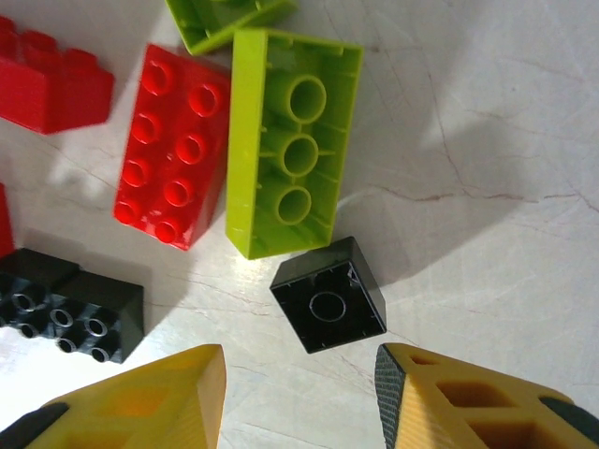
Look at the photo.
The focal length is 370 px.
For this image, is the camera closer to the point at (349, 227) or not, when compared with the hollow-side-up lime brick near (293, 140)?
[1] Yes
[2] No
[2] No

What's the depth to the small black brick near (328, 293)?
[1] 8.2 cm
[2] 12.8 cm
[2] 12.8 cm

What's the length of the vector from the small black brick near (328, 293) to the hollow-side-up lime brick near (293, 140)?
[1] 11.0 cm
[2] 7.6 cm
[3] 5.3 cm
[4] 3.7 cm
[3] 5.3 cm

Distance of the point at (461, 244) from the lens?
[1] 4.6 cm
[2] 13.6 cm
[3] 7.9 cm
[2] 13.6 cm

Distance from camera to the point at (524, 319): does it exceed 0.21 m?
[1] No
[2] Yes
[1] No

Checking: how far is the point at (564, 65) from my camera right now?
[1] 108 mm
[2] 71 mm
[1] 108 mm

